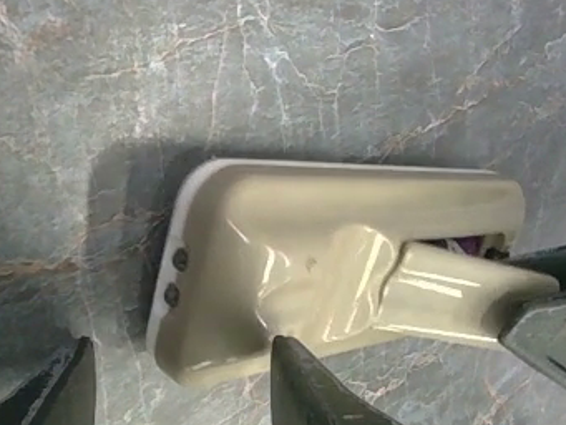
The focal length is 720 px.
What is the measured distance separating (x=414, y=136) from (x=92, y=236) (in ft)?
0.355

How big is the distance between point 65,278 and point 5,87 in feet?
0.130

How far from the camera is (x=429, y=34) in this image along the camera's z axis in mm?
206

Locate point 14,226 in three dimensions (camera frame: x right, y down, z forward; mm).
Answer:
(-50, 3, 127)

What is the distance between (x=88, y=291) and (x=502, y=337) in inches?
4.23

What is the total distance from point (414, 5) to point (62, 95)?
10.6cm

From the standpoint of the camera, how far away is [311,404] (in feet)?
0.338

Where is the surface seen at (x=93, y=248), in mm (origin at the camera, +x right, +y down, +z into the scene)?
(-38, 7, 142)

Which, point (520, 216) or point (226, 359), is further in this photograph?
point (520, 216)

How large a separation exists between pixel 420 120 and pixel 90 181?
11.1 centimetres

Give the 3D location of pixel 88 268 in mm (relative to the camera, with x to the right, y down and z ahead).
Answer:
(-40, 11, 142)

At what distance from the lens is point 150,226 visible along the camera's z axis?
0.495ft

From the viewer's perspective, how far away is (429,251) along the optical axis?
18.4 cm

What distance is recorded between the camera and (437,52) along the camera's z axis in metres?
0.211

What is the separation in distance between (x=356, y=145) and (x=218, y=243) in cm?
6.7

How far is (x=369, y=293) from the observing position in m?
0.174

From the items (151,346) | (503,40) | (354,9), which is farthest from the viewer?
(503,40)

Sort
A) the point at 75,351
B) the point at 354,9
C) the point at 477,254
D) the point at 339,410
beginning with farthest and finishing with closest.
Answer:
1. the point at 477,254
2. the point at 354,9
3. the point at 75,351
4. the point at 339,410

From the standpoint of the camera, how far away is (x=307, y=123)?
180 mm

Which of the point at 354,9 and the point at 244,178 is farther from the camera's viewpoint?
the point at 354,9

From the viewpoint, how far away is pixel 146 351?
160 millimetres

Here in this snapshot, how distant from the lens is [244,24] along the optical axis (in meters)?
0.156
